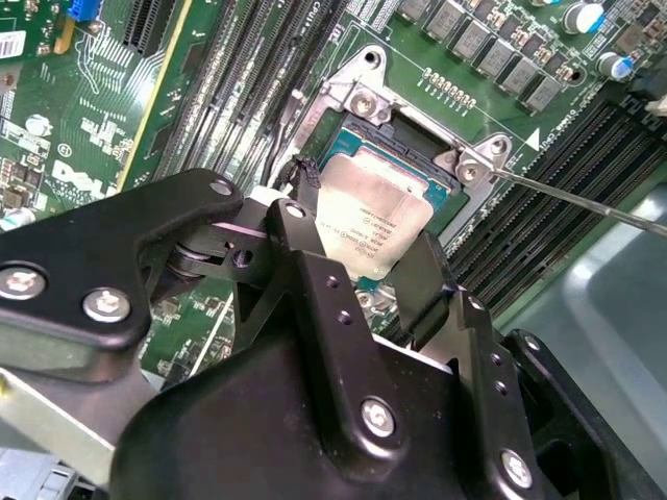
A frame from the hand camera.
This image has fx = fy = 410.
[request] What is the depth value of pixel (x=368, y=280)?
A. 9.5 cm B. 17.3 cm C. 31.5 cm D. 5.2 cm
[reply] B
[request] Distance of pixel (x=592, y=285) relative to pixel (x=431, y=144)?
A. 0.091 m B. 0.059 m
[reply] A
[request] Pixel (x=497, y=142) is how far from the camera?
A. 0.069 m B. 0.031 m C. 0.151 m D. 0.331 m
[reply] C
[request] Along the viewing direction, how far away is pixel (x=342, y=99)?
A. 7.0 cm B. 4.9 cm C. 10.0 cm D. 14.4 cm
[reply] D
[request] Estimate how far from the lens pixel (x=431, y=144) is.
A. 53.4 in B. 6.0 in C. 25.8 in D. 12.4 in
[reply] B
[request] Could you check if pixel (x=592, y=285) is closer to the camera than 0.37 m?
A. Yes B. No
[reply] A
